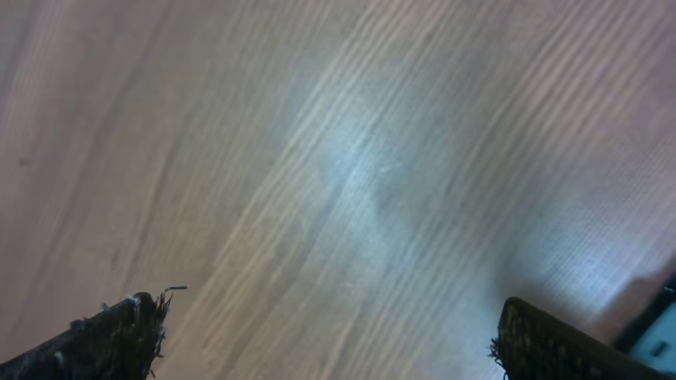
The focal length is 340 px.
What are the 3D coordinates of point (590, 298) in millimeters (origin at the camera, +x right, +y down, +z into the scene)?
(236, 102, 313)

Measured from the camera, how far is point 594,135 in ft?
0.994

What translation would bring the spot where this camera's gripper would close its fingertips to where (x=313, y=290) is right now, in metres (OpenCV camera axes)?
(-0.023, 0.077, 0.279)

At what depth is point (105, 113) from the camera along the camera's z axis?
16.50 inches

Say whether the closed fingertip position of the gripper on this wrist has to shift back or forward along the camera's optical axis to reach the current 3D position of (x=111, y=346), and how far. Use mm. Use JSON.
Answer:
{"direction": "back", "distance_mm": 19}

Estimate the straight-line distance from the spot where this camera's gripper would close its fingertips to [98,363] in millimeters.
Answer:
55

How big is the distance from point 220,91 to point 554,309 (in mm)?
407

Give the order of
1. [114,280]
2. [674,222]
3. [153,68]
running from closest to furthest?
[674,222] < [153,68] < [114,280]

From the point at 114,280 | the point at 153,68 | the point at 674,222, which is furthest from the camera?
the point at 114,280

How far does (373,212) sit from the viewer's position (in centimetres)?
35.3

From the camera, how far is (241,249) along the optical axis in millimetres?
390

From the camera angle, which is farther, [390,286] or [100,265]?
[100,265]

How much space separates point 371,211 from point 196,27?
0.282 metres

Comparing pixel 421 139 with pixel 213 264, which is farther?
pixel 213 264

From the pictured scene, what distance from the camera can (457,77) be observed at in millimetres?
325

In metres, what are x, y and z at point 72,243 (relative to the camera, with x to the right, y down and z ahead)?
(-0.345, 0.072, 0.445)

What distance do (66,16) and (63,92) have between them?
0.305ft

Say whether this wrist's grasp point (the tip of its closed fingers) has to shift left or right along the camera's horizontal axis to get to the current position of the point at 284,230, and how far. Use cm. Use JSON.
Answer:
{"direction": "left", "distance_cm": 5.5}

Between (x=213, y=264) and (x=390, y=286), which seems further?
(x=213, y=264)

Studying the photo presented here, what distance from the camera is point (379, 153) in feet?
1.138

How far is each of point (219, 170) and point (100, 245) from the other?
198mm

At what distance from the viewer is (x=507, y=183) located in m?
0.322

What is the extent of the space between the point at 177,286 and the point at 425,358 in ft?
0.968

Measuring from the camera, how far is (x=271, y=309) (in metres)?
0.387

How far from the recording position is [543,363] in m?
0.077

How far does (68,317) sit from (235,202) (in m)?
0.300

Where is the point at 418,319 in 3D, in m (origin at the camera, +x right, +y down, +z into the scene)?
(0.086, 0.134, 0.351)
